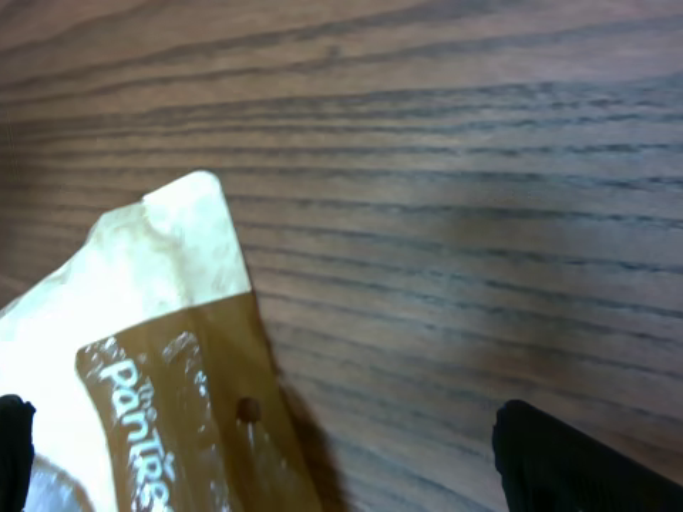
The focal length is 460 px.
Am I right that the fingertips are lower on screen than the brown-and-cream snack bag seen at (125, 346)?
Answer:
yes
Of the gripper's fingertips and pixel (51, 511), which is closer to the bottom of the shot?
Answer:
pixel (51, 511)
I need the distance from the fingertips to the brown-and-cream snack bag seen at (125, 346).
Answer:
about 6.5cm
